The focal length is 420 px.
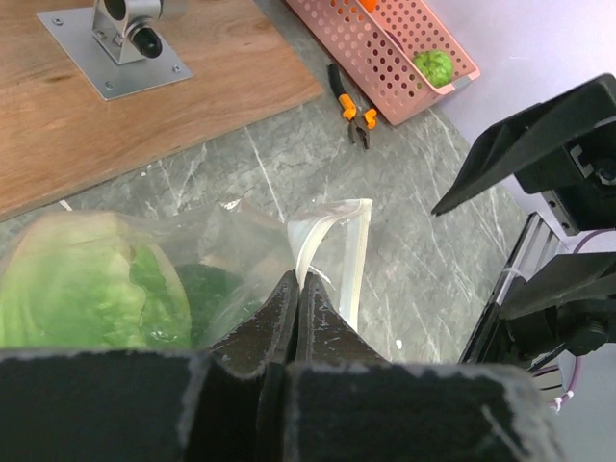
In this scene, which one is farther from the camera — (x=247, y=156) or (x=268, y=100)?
(x=268, y=100)

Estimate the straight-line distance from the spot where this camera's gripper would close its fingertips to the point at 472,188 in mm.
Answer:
168

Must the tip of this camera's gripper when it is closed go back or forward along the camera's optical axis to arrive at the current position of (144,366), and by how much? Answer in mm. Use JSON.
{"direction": "back", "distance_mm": 115}

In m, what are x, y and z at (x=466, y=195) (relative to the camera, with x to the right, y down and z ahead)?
(0.105, -0.023, 0.273)

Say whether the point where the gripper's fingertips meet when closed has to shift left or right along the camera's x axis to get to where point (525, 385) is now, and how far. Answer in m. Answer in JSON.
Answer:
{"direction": "right", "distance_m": 0.018}

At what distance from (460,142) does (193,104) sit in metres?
0.472

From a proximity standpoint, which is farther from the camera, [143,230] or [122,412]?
[143,230]

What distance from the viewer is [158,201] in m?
0.370

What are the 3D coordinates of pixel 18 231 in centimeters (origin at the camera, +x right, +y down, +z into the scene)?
(-20.8, 0.0, 30.4)

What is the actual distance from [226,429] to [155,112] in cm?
39.7

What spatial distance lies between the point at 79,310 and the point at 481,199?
0.588 meters

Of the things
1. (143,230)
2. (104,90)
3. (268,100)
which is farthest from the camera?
(268,100)

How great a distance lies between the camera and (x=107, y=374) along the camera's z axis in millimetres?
33

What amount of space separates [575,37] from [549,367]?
1.554 feet

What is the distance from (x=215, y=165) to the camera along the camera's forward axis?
420 mm

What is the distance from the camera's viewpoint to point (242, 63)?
19.14 inches

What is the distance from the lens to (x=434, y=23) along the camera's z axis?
67.7 centimetres

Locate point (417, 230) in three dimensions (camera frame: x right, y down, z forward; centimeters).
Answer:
(14.4, -0.1, 54.1)

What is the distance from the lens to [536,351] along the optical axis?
0.500 m

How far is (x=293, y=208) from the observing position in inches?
17.64

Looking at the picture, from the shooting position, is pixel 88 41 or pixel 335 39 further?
pixel 335 39

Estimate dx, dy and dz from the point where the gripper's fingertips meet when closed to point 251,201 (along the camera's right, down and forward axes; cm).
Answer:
(-5.6, -4.8, 27.3)

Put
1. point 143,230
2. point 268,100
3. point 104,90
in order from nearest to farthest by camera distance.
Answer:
point 143,230
point 104,90
point 268,100

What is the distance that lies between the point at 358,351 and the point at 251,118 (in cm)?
41.4

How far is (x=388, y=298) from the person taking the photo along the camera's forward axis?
46.1 cm

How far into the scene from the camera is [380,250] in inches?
19.22

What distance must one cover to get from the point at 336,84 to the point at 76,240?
406mm
